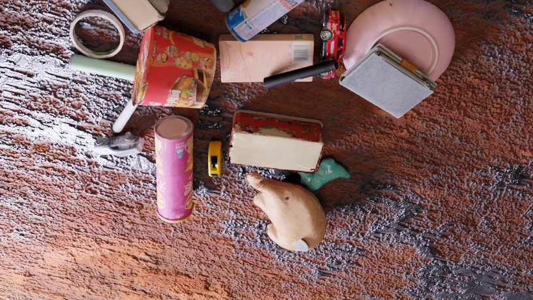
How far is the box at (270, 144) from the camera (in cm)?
107.9
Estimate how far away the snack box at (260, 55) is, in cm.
100.4
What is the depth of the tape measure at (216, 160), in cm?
110.3
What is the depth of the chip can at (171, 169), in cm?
110.9
